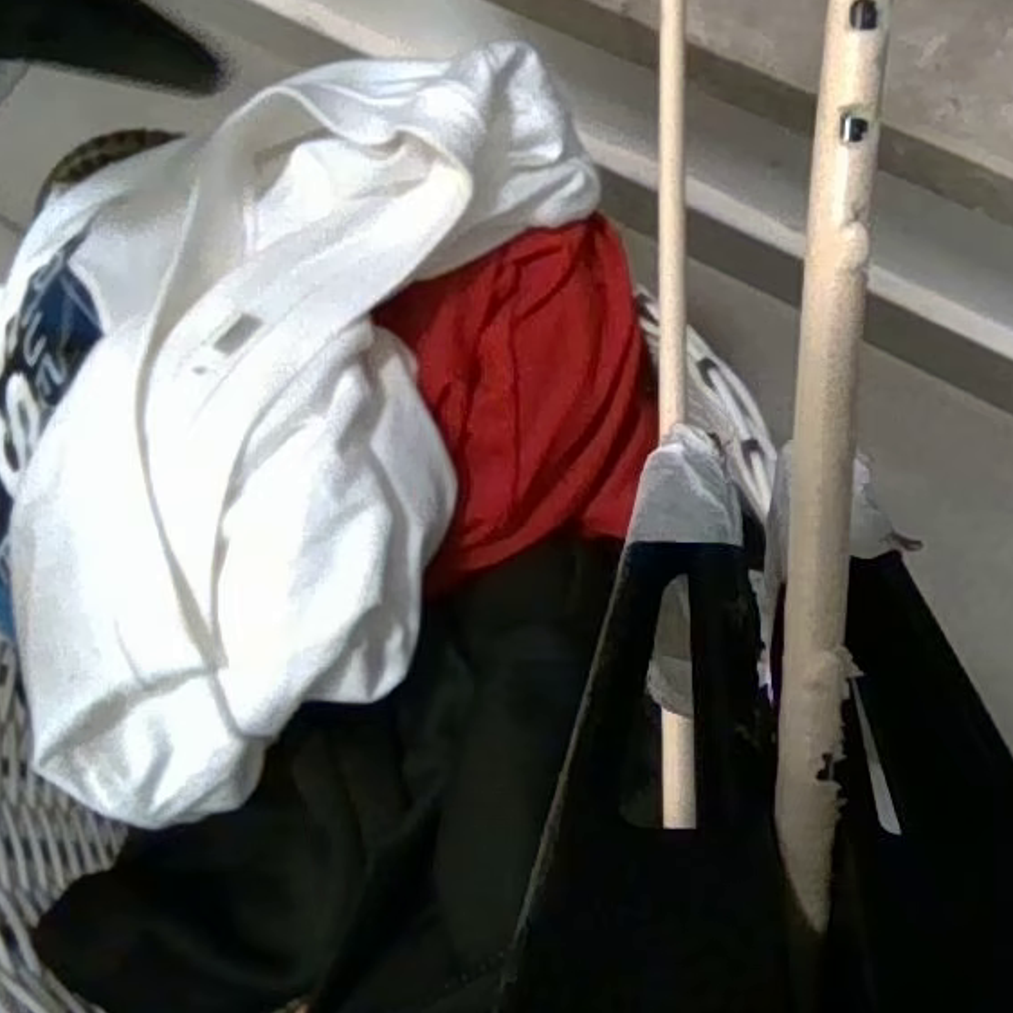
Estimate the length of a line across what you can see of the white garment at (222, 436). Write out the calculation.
Physical span ≈ 26.5 cm
Edge pixels: (75, 798), (375, 61)
Span in pixels = √((375 - 75)² + (798 - 61)²) = 796 px
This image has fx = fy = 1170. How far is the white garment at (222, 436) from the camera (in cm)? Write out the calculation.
Distance = focal length × physical span / span in pixels = 1170 × 26.5 / 796 = 39.0 cm
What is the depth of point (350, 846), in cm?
42.8
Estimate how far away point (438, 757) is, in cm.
43.8
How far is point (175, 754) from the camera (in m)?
0.381
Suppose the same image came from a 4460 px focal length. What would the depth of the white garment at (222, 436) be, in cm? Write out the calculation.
Distance = focal length × physical span / span in pixels = 4460 × 26.5 / 796 = 148.5 cm
